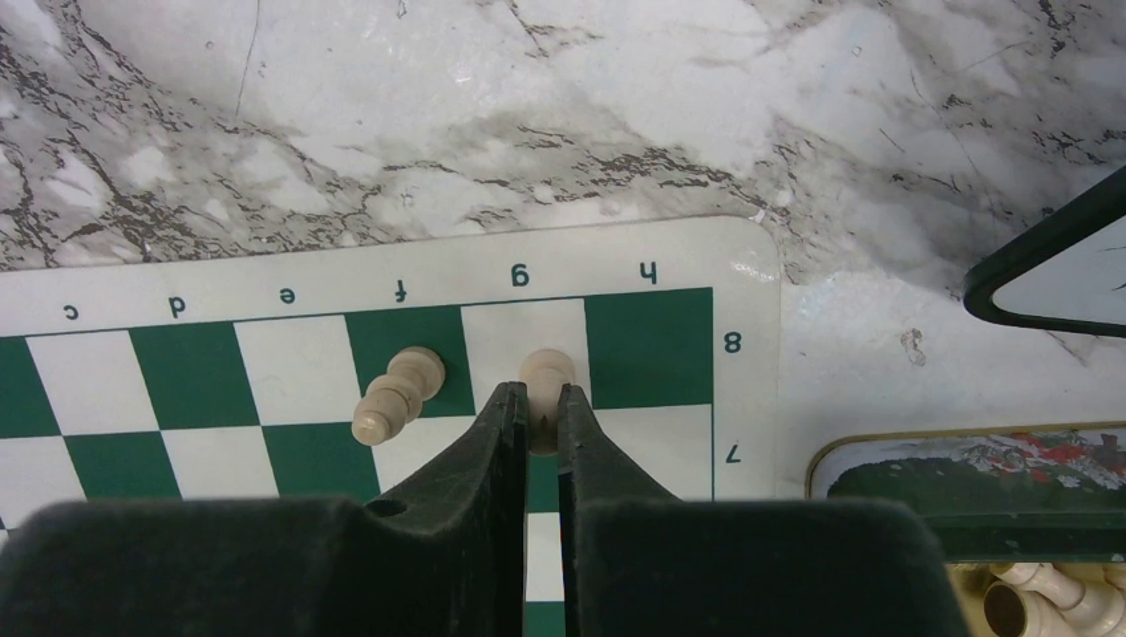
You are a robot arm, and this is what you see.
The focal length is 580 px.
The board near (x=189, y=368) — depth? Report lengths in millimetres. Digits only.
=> 188
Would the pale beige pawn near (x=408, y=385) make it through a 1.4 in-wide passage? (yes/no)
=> yes
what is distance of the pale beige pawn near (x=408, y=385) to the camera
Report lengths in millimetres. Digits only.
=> 159
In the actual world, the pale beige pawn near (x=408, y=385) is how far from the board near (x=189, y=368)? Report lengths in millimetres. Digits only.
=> 85
